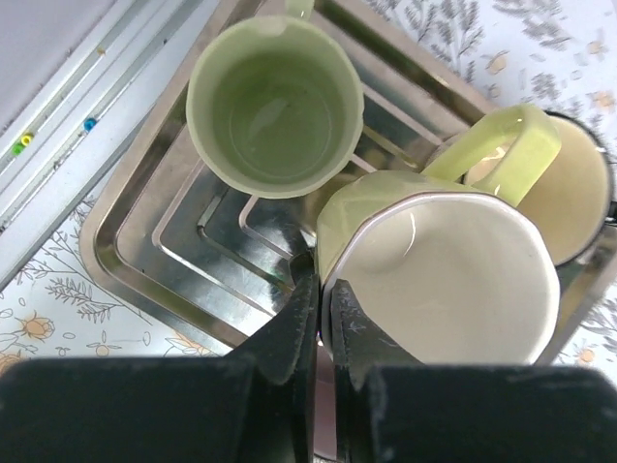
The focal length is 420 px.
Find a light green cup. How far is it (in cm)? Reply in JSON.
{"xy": [276, 89], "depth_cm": 28.0}
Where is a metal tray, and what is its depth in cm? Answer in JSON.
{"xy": [191, 244], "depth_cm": 29.8}
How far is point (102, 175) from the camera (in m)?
0.298
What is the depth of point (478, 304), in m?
0.167
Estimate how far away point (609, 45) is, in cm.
30.5
